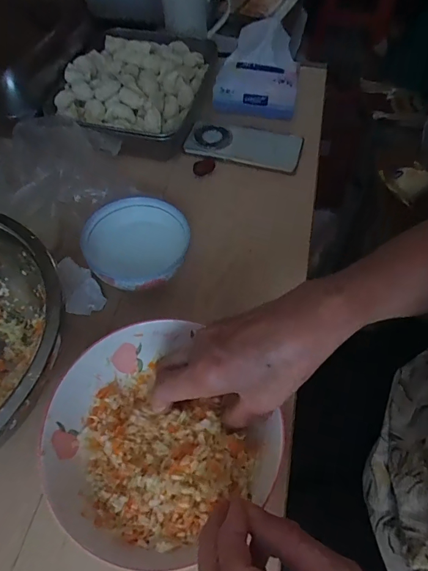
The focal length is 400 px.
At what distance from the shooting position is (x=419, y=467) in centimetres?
32.0

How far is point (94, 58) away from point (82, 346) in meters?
0.437

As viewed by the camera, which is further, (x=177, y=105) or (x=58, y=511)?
(x=177, y=105)

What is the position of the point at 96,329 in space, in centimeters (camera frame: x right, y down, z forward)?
(-12.1, 4.5, 41.1)

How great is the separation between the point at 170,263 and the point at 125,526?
0.228m

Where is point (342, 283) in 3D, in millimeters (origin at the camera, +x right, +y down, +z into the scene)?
(93, -2, 289)

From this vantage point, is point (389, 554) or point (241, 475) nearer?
point (241, 475)

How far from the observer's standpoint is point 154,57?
0.576 metres

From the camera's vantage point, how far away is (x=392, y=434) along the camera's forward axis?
0.352 m

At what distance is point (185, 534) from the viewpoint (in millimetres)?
273

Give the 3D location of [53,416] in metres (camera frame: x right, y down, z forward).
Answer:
(-0.124, 0.101, 0.307)

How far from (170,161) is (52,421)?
361mm

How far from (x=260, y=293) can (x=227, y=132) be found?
259mm

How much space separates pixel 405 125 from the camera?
1548mm

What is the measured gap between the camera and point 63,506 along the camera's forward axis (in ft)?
0.903

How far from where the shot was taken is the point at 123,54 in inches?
23.30

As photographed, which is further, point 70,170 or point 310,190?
point 310,190

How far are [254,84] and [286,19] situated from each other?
582 millimetres

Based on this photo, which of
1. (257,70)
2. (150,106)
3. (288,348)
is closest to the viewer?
(288,348)

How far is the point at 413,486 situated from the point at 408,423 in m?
0.053

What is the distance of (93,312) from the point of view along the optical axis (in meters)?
0.413

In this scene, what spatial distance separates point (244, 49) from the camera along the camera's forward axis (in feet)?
1.950

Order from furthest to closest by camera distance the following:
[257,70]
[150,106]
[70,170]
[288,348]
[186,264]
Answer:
1. [257,70]
2. [150,106]
3. [186,264]
4. [70,170]
5. [288,348]
